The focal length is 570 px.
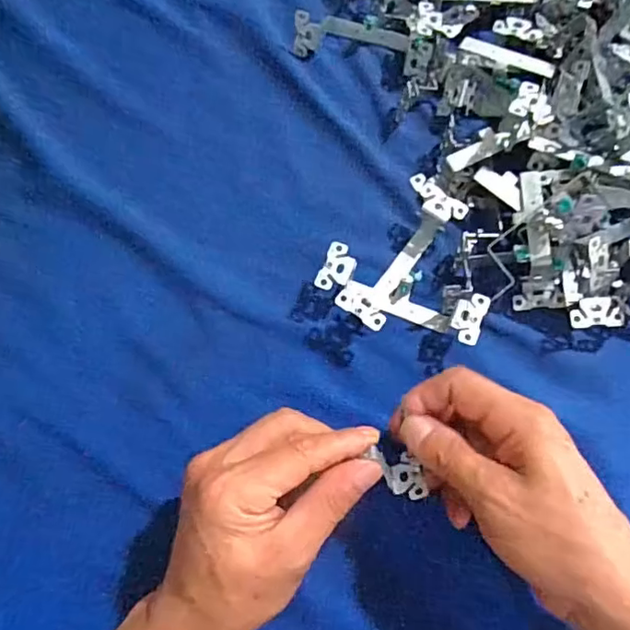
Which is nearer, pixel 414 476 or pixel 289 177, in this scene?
pixel 414 476

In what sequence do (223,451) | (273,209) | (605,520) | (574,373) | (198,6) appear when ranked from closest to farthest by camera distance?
(605,520), (223,451), (574,373), (273,209), (198,6)

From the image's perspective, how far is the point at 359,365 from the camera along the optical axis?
1.205 feet

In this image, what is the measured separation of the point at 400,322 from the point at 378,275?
36mm

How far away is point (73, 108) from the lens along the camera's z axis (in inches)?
17.45

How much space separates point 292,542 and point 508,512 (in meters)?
0.102

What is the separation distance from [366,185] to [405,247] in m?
0.056

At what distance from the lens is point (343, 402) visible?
1.174 feet

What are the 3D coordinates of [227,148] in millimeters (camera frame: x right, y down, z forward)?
(-64, -123, 427)

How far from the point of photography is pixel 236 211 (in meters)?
0.408

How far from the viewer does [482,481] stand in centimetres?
26.5

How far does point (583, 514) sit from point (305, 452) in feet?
0.422

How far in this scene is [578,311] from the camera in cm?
34.7

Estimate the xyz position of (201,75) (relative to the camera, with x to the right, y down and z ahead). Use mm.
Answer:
(-88, -187, 452)

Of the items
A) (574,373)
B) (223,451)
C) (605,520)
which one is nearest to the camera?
(605,520)

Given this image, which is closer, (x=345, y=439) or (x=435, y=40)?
(x=345, y=439)

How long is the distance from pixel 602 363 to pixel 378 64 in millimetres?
273

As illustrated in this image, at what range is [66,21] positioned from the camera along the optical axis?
1.543ft

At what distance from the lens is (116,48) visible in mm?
461

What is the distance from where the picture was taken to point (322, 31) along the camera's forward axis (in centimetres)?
44.5

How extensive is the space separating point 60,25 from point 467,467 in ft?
1.498

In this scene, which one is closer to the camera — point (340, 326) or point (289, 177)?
point (340, 326)

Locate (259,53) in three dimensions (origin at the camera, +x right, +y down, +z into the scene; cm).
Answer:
(-4.3, -20.5, 45.4)
